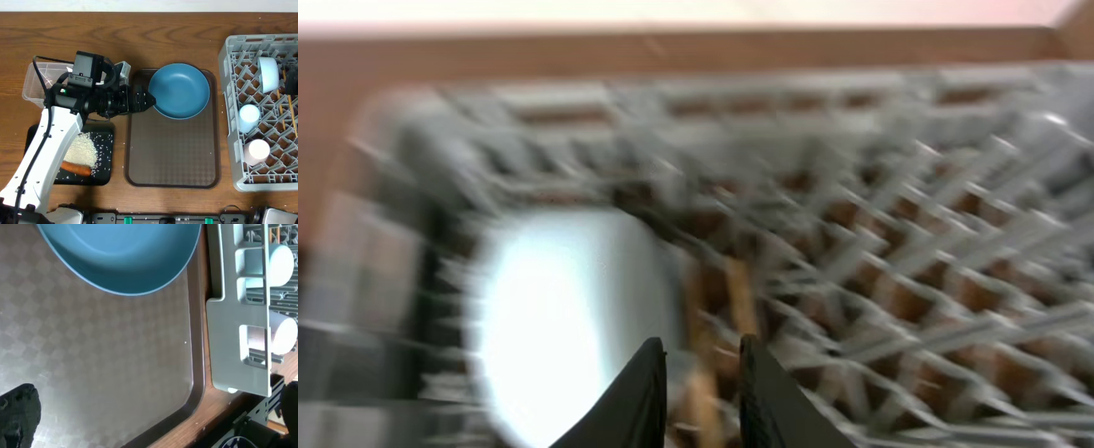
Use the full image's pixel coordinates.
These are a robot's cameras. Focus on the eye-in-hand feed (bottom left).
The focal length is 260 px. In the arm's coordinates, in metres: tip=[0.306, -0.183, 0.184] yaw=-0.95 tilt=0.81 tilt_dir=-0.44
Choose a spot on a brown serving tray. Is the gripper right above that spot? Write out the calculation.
Brown serving tray: pixel (61, 352)
Spot straight below the gripper: (16, 325)
Offset right in the picture ≈ 0.041 m
Offset up in the picture ≈ -0.033 m
Picture right, in the arm's axes = (cos(yaw), sin(yaw)) = (cos(-0.95), sin(-0.95)) = (0.582, -0.813)
Picture up, in the arm's axes = (-sin(yaw), cos(yaw)) = (0.813, 0.582)
Move = offset right × picture right + offset up × picture up = 0.041 × (0.582, -0.813) + (-0.033) × (0.813, 0.582) = (-0.003, -0.053) m
New position = tip + move = (0.306, -0.183) + (-0.003, -0.053) = (0.303, -0.236) m
Distance to move = √((-0.003)² + (-0.053)²) = 0.053 m
Lined up (within 0.02 m)? 0.053 ≥ 0.02, so no
